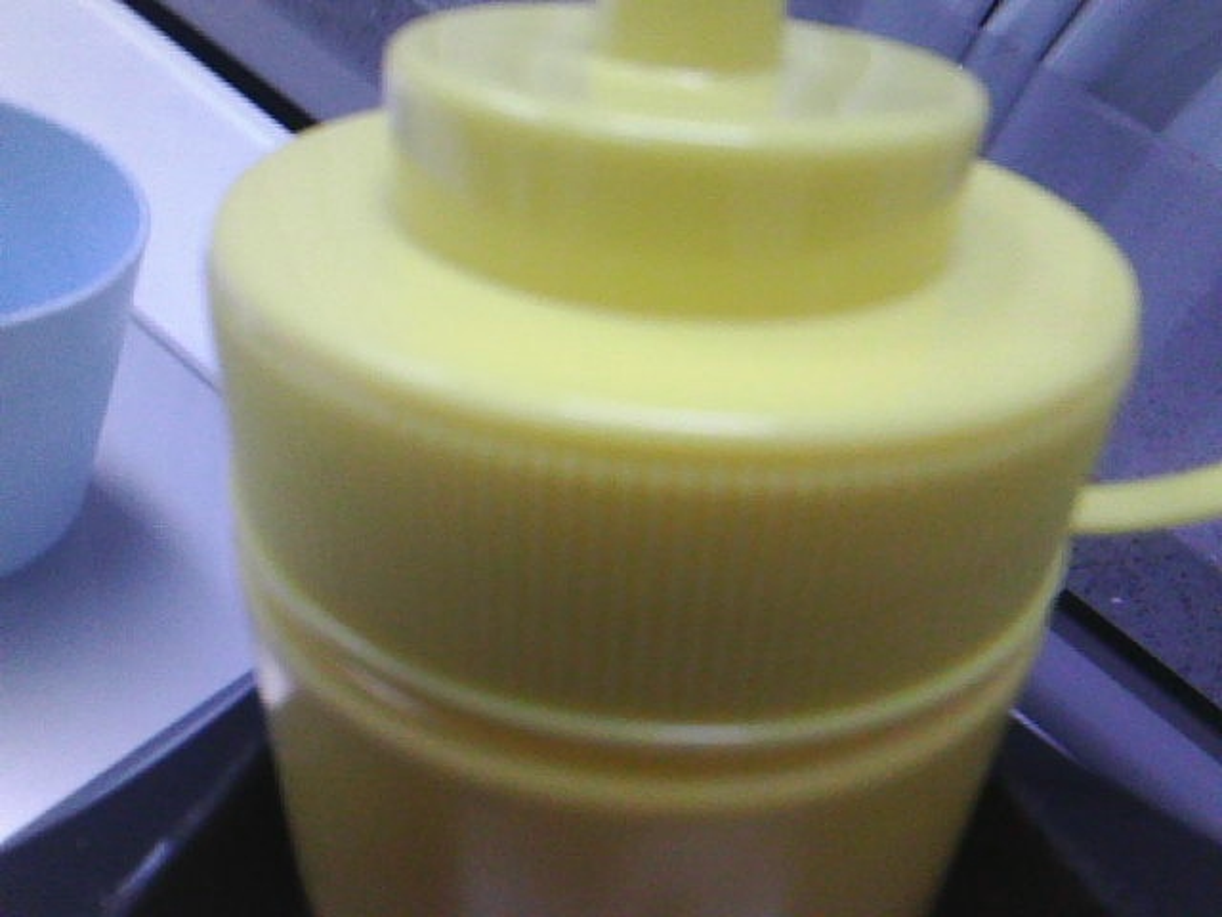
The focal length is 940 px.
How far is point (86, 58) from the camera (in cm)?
43.3
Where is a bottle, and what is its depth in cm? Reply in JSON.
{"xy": [673, 396], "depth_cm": 4.5}
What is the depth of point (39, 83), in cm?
40.6
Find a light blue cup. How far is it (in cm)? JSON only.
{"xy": [73, 214], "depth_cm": 18.6}
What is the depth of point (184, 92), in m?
0.441
